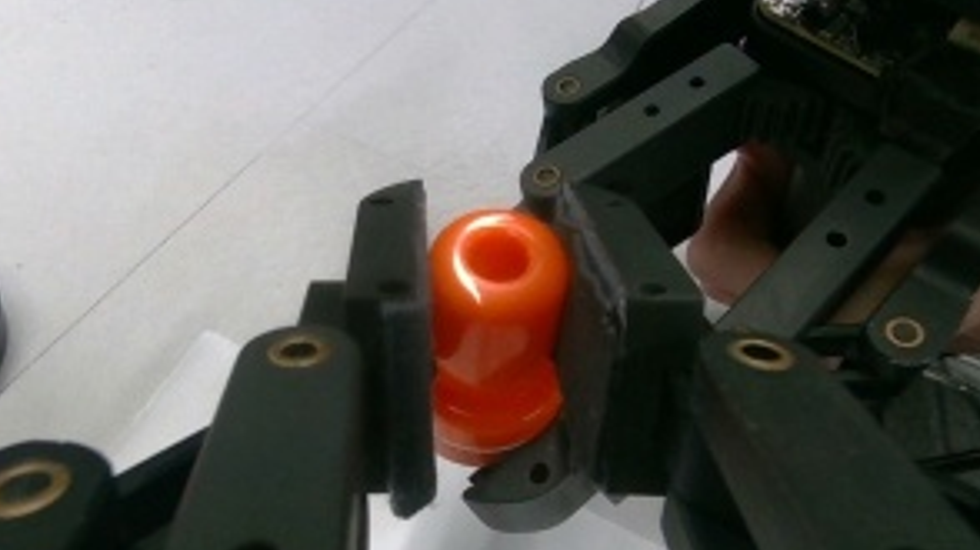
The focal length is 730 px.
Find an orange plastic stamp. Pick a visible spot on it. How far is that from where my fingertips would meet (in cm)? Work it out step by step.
Where the fingertips would meet: pixel (472, 285), depth ~ 10.8 cm
Orange plastic stamp: pixel (495, 331), depth ~ 9.5 cm
Forward = object depth - fingertip depth = 9.5 - 10.8 = -1.3 cm
Right of the fingertips ~ 0.2 cm
Down from the fingertips ~ 0.7 cm
Straight-line distance = sqrt(forward**2 + right**2 + down**2) = sqrt((-1.3)**2 + 0.2**2 + 0.7**2) = 1.5 cm
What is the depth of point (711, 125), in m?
0.136
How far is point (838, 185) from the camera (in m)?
0.135
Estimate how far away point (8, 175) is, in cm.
21.6
